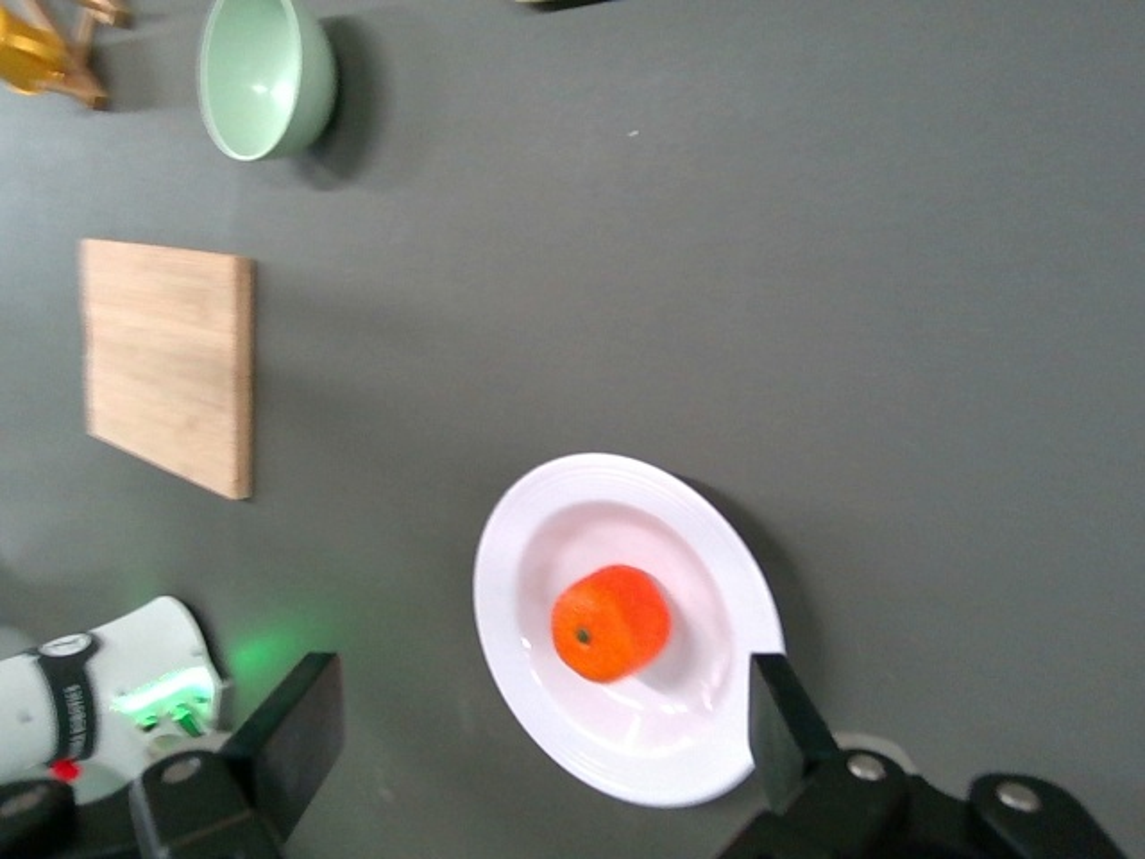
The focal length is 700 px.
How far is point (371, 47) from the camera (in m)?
0.521
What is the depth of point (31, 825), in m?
0.093
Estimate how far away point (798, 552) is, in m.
0.380
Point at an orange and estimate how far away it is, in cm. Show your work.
Location: (610, 621)
Edge pixels: (556, 651), (662, 598)
Apparent span = √((662 − 556)² + (651 − 598)²) = 119 px
Actual span ≈ 7.0 cm
Depth = focal length × actual span ÷ apparent span = 700 × 7.0 ÷ 119 = 41.2 cm
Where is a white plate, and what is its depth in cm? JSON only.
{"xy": [657, 738], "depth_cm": 42.2}
